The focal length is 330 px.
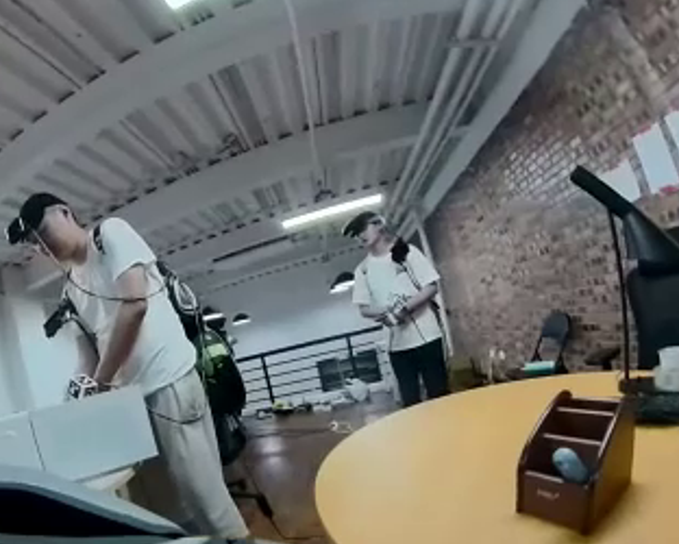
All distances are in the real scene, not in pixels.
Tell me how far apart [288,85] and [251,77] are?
0.34 meters

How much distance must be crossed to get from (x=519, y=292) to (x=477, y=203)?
1.03m

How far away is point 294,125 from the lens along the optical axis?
10.590 feet

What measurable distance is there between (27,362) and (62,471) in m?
3.63

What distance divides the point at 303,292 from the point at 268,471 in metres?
2.86

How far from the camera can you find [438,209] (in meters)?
4.71

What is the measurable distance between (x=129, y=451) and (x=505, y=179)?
3455 mm

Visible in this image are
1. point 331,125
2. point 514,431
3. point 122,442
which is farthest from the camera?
point 331,125

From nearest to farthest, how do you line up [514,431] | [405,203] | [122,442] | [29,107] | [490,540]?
1. [490,540]
2. [514,431]
3. [122,442]
4. [29,107]
5. [405,203]

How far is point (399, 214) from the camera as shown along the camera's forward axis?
5341mm

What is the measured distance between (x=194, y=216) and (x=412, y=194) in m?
2.90

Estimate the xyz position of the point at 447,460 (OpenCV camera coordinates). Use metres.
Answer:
(0.218, 0.327, 0.557)

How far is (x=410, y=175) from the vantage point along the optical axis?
4272 mm

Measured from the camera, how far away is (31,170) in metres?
1.74

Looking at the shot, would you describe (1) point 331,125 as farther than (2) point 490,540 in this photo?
Yes

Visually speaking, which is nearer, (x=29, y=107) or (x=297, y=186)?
(x=29, y=107)

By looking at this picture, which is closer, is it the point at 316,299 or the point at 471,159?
the point at 471,159

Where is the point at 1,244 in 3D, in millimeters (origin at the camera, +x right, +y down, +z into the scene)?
(-3654, -618, 2555)

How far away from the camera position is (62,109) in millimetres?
1712

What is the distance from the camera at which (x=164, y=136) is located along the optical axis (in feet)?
8.55

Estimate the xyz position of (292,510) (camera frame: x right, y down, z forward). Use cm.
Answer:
(-21.3, 146.5, 170.0)

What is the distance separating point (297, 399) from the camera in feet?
14.31

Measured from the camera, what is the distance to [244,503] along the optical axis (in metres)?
1.81
